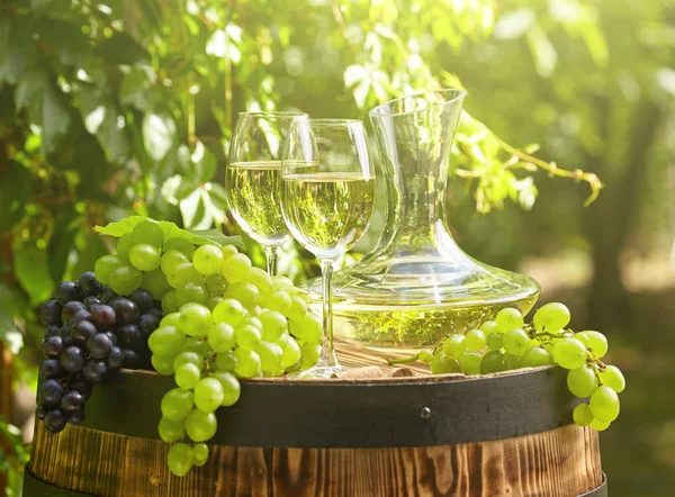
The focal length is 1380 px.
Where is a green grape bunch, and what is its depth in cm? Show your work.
Position in the image: (209, 327)
Edges: (160, 224), (239, 397)
Apparent span = sqrt((239 - 160)**2 + (397 - 224)**2) = 190 px
Physical span ~ 14.8 cm
Distance = focal length * physical span / apparent span = 1380 * 14.8 / 190 = 107.5 cm
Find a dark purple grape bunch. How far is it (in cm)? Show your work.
Position in the image: (89, 344)
Edges: (41, 418), (137, 289)
Apparent span = sqrt((137 - 41)**2 + (418 - 289)**2) = 161 px
Physical span ~ 12.4 cm
Distance = focal length * physical span / apparent span = 1380 * 12.4 / 161 = 106.3 cm
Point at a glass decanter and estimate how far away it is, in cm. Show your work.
Position in the image: (417, 243)
Edges: (417, 346), (420, 95)
Apparent span = sqrt((420 - 417)**2 + (346 - 95)**2) = 251 px
Physical span ~ 24.5 cm
Distance = focal length * physical span / apparent span = 1380 * 24.5 / 251 = 134.7 cm
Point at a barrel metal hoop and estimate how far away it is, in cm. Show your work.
Position in the image: (353, 408)
Edges: (87, 412), (576, 405)
Apparent span = sqrt((576 - 87)**2 + (412 - 405)**2) = 489 px
Physical span ~ 36.8 cm
Distance = focal length * physical span / apparent span = 1380 * 36.8 / 489 = 103.9 cm
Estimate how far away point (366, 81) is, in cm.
164.2
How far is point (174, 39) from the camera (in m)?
1.690
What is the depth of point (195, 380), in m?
1.008
